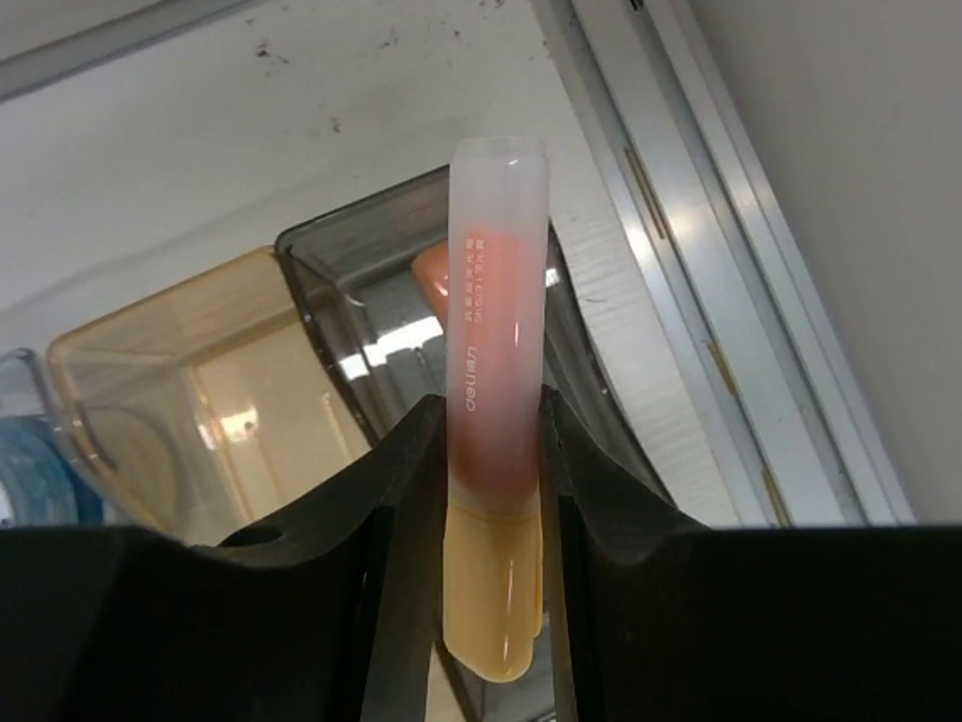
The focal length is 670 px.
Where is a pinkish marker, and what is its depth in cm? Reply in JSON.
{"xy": [494, 335], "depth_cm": 14.2}
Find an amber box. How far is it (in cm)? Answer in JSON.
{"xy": [163, 369], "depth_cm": 26.2}
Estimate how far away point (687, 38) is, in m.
0.301
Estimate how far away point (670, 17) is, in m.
0.299
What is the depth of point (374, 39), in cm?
28.0
